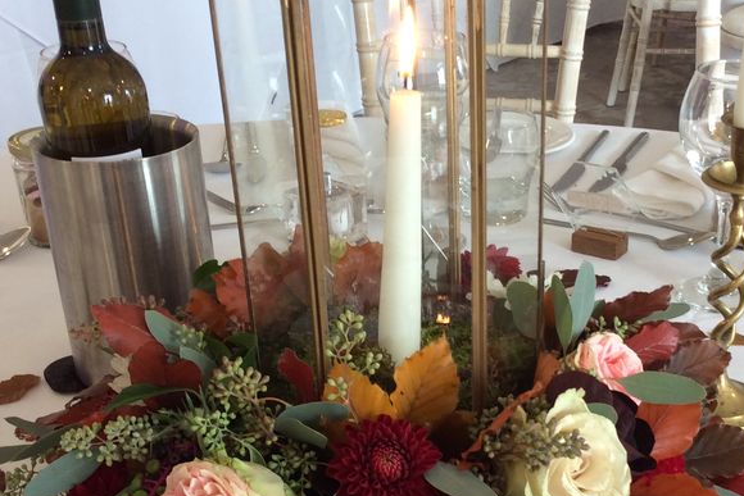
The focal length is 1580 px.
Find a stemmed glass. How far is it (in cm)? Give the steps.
Position in the image: (717, 146)
Opposite edges: (707, 305), (735, 59)
Size in the image = √((735 − 707)² + (305 − 59)²) = 248 px
Physical size ≈ 20.0 cm
Distance from the camera = focal length × physical size / size in the image = 1580 × 20.0 / 248 = 127.4 cm
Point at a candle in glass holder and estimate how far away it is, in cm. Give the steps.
Position in the image: (403, 212)
Opposite edges: (398, 360), (408, 7)
Size in the image = √((408 − 398)² + (360 − 7)²) = 353 px
Physical size ≈ 18.7 cm
Distance from the camera = focal length × physical size / size in the image = 1580 × 18.7 / 353 = 83.7 cm
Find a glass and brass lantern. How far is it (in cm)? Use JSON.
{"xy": [381, 99], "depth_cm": 82.1}
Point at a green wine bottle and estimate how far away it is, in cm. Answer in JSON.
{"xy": [86, 62], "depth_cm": 106.9}
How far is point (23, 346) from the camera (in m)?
1.204
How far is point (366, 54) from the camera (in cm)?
81.5
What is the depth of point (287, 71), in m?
0.779
